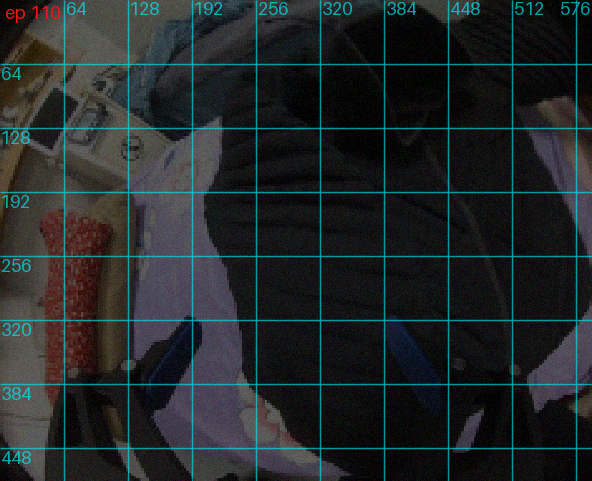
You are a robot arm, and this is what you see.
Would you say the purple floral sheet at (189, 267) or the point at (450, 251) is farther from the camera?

The purple floral sheet at (189, 267).

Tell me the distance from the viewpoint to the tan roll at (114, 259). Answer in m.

0.368 meters.

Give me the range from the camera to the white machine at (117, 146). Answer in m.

0.832 meters.

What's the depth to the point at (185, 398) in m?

0.283 meters.

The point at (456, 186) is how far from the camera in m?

0.207 meters.

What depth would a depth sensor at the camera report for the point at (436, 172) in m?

0.221 meters.

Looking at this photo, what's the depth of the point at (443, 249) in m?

0.198 meters.

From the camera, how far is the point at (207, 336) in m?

0.296 meters.

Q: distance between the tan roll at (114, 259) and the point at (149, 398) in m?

0.454 meters.

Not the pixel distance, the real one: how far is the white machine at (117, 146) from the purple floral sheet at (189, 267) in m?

1.006 meters.

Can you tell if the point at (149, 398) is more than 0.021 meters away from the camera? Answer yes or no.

Yes.

